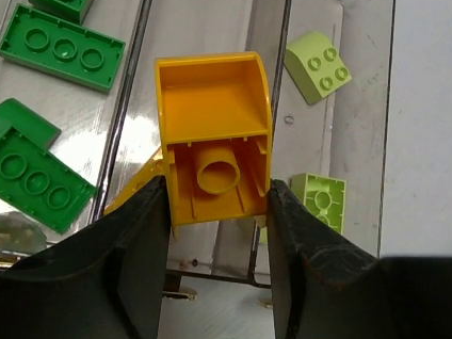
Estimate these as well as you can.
- Suppose a robot must pull the green lego at (43,42), not push it, so it lines up with the image centre. Which side of the green lego at (43,42) should the gripper hold, right or left? Format: JSON
- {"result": "right"}
- Facing the lens head-on, would the small green brick at (318,70) be off to your right or left? Format: JSON
- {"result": "left"}
- If the small green brick at (318,70) shifted slightly left in the frame, would the horizontal distance between the small green brick at (318,70) and the green lego at (43,42) shrink? Format: JSON
- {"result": "yes"}
